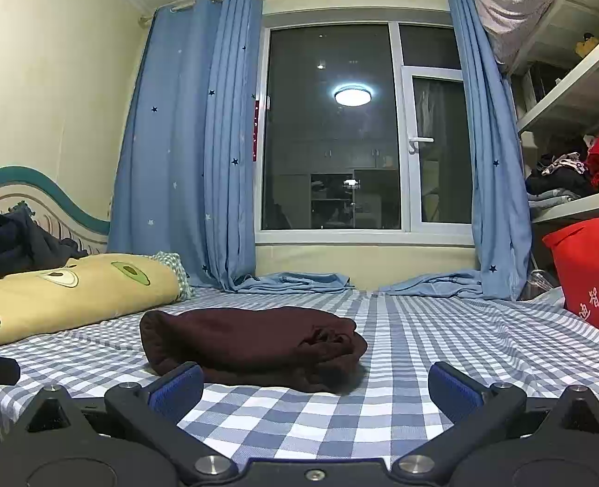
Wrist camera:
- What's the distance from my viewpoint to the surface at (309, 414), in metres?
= 0.31
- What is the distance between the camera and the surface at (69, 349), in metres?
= 0.50
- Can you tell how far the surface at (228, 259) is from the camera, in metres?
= 1.61
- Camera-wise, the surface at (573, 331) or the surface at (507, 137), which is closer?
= surface at (573, 331)
